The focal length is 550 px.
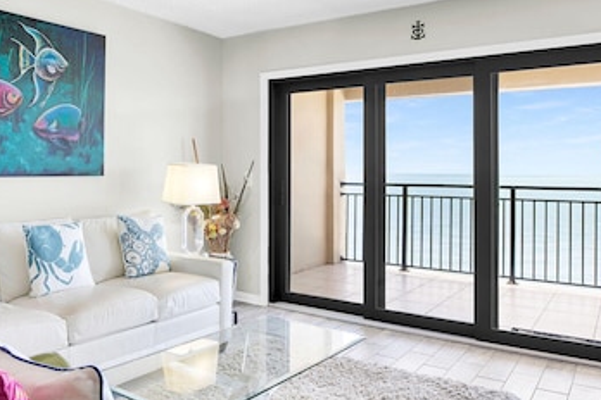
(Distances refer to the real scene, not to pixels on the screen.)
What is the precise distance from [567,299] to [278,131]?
2896 mm

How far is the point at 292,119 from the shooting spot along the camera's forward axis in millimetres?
5357

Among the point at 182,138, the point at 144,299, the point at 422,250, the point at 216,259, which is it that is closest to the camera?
the point at 144,299

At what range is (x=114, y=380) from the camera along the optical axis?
2.19 metres

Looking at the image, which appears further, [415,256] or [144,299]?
[415,256]

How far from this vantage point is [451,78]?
4.34m

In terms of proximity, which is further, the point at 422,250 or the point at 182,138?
the point at 422,250

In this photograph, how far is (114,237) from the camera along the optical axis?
12.4 ft

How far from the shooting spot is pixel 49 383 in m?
0.99

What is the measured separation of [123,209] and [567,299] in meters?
3.87

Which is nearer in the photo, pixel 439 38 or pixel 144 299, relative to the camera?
pixel 144 299

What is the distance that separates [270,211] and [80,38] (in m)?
2.26

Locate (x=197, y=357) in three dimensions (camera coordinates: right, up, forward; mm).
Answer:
(-480, -726, 2547)

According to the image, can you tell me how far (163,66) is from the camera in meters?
4.54

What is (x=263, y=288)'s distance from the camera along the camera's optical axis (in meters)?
5.08

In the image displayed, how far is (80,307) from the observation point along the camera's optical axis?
2881mm

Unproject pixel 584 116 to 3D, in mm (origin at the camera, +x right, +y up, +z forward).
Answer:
(2023, 615, 4271)

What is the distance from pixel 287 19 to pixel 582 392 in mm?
3357

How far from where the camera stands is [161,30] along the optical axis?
14.8ft

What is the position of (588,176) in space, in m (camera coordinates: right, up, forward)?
(2.14, 0.19, 4.50)

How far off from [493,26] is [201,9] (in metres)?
2.17

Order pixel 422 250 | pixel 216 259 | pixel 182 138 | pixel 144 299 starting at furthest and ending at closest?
1. pixel 422 250
2. pixel 182 138
3. pixel 216 259
4. pixel 144 299

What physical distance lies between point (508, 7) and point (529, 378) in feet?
8.01
